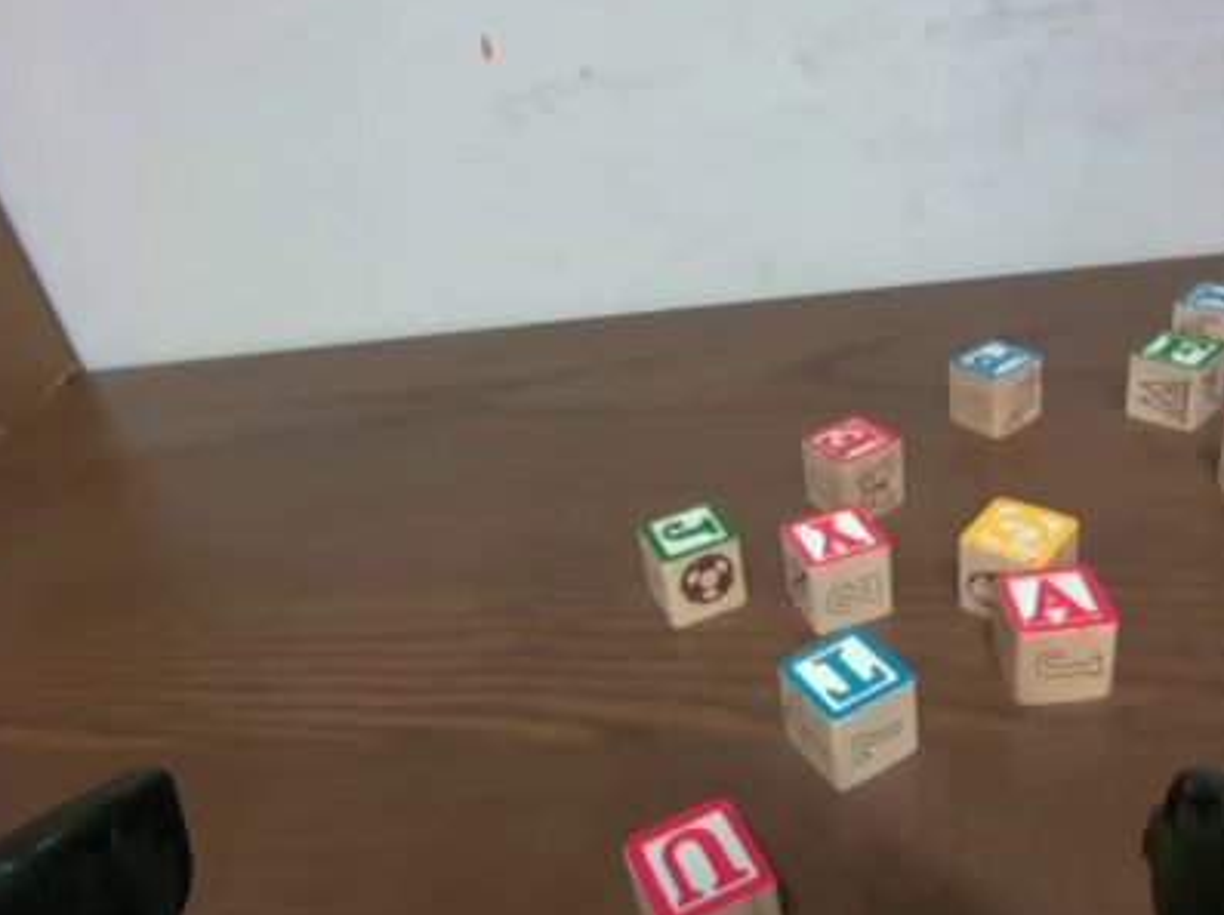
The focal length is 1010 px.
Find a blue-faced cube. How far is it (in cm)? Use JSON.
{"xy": [994, 368], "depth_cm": 43.5}
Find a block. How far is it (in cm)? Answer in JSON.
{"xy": [698, 870], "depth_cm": 24.8}
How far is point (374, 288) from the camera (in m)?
0.654
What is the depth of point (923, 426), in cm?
46.1
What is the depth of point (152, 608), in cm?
44.2
